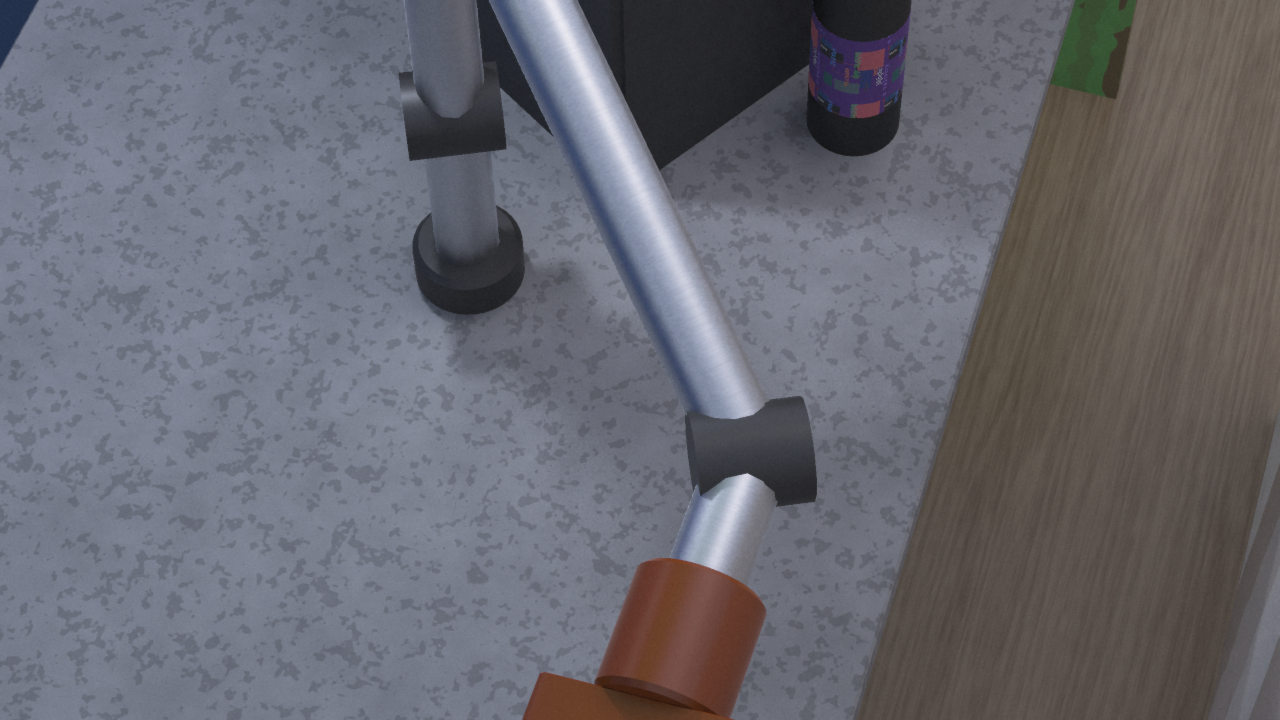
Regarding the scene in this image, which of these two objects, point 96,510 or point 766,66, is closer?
point 96,510

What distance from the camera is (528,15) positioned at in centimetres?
138.2

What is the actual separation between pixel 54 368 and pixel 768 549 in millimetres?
452

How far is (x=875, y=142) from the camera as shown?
1813mm

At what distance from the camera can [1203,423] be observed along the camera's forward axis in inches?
100.83

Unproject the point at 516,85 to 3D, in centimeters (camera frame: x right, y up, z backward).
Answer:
(-7.9, 17.6, -183.1)

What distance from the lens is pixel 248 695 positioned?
161.9 cm

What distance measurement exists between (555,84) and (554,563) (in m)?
0.379

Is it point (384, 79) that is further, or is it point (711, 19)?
point (384, 79)

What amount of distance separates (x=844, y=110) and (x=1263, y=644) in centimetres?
46.0

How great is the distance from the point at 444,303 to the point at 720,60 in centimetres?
23.0

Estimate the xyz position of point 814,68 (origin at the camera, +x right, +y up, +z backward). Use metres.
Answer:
(0.109, 0.182, -1.774)

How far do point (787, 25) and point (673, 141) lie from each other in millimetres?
103

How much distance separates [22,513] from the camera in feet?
5.530

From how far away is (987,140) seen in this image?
1826 mm

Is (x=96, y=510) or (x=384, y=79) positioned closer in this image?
(x=96, y=510)

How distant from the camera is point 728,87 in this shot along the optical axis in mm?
1807

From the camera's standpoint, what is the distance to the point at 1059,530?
8.213ft

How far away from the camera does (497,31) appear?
1804 millimetres

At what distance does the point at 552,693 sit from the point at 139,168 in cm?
63.7

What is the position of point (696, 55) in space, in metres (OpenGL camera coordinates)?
(0.035, 0.187, -1.752)
